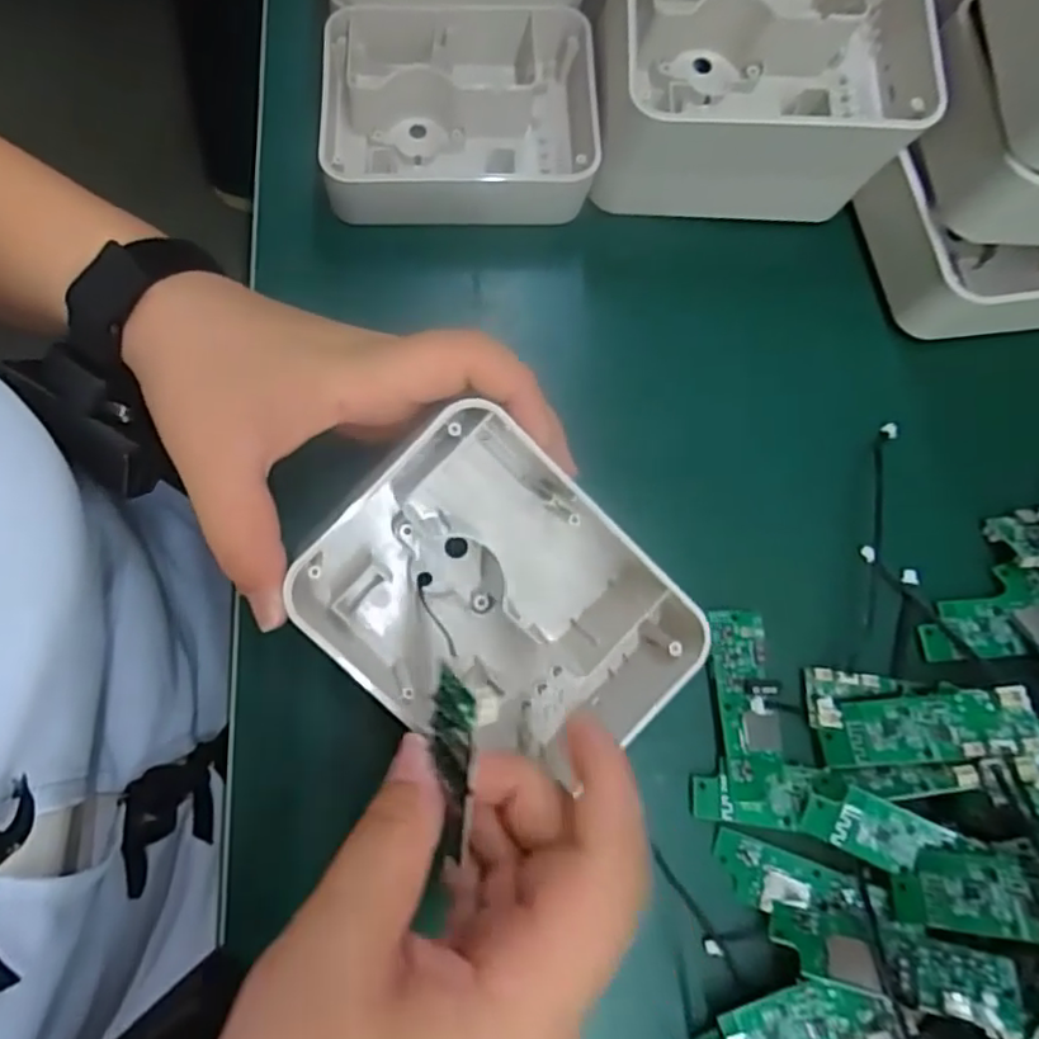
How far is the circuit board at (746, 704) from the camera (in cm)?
30.2
